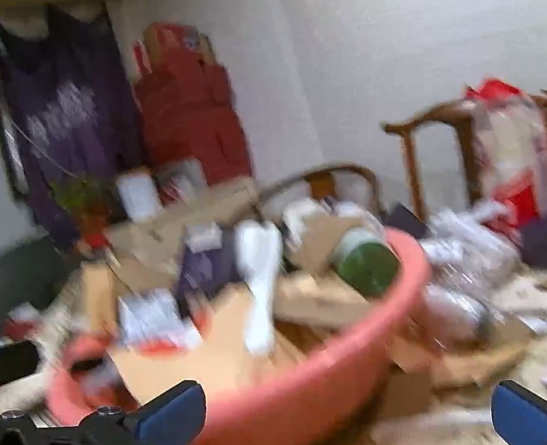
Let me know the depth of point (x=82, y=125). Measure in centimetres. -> ~189 centimeters
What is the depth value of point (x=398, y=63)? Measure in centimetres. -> ~143 centimeters
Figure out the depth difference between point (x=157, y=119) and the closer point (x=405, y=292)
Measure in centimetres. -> ~146 centimeters
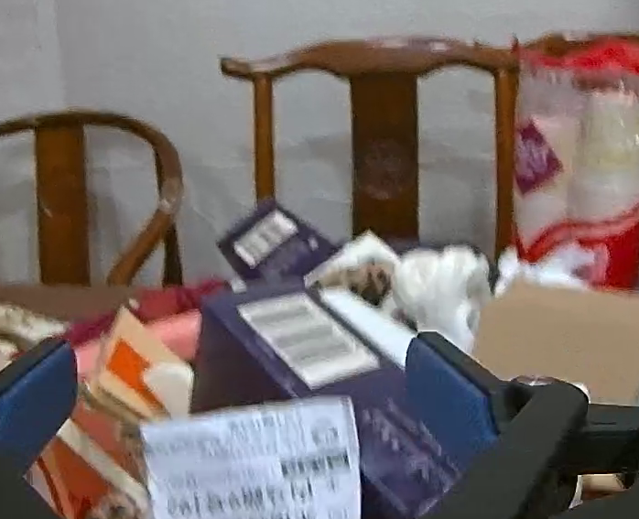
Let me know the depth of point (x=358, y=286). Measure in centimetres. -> ~31 centimeters
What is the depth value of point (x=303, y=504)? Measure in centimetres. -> ~17 centimeters
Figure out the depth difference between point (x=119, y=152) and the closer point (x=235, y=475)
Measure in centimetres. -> ~122 centimeters
